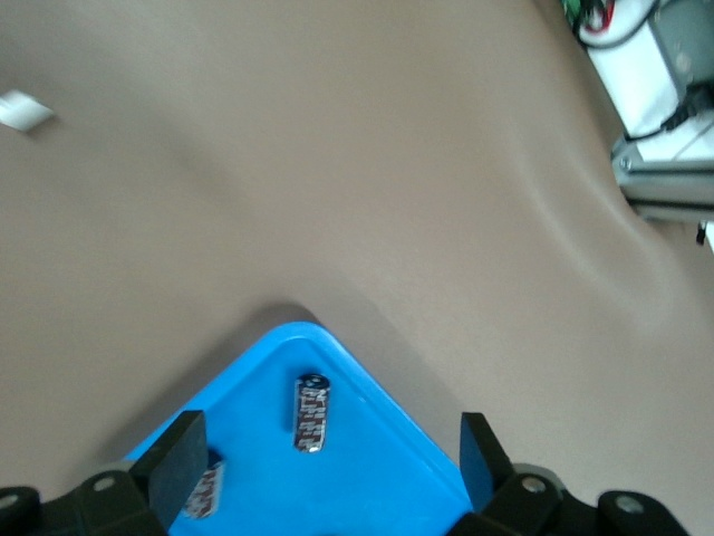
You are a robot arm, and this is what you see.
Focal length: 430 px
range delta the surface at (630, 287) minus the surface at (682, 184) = 9.7 cm
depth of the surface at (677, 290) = 46.6 cm
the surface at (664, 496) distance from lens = 53.1 cm
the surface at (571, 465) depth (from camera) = 48.4 cm
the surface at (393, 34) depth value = 34.2 cm
